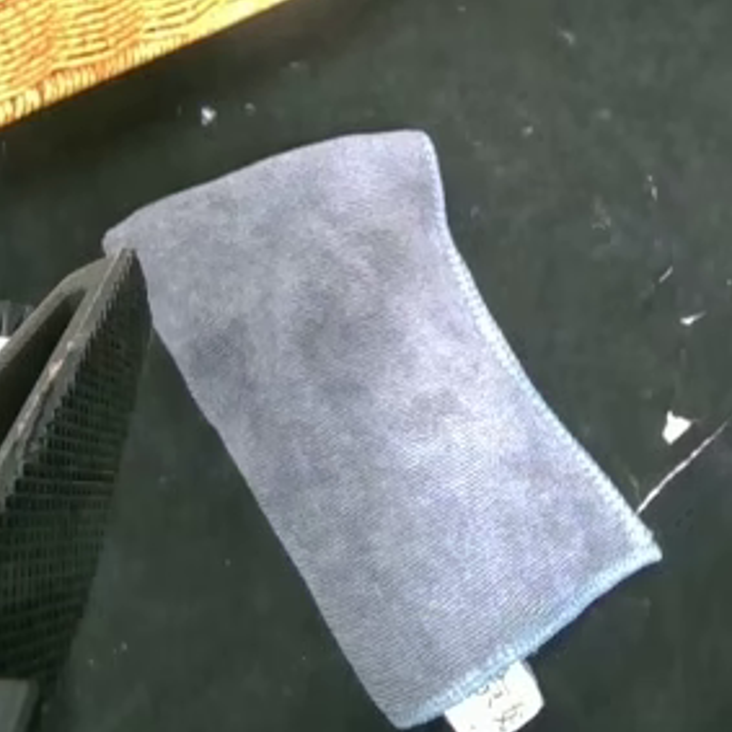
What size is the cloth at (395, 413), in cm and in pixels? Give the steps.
True size ≈ 16.7 cm
Endpoints: (251, 166), (534, 651)
Apparent size = √((534 − 251)² + (651 − 166)²) = 562 px
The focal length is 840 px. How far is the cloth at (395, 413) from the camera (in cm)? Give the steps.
Depth = focal length × true size / apparent size = 840 × 16.7 / 562 = 25.0 cm
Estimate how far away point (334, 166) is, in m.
0.274
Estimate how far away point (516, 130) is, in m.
0.334
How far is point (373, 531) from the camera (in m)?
0.239
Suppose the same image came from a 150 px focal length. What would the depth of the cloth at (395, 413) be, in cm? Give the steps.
Depth = focal length × true size / apparent size = 150 × 16.7 / 562 = 4.5 cm
